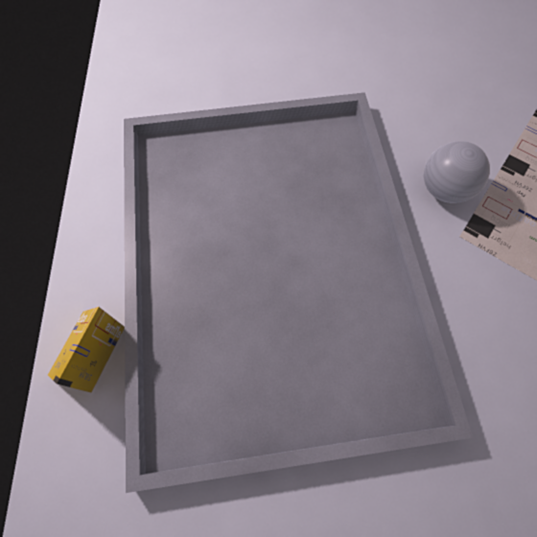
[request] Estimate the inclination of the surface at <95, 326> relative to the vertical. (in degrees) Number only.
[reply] 1
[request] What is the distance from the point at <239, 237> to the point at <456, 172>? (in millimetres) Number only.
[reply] 142
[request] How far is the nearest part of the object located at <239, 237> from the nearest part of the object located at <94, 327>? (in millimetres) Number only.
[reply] 4
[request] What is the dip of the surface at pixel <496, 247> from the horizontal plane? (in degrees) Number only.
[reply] 0
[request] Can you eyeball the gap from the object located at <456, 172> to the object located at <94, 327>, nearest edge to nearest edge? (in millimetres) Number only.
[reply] 214
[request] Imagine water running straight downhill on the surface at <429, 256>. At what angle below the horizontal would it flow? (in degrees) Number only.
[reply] 0
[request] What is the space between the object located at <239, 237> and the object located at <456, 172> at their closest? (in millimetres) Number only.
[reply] 21
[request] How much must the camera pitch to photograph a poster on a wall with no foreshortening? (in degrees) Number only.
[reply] 67
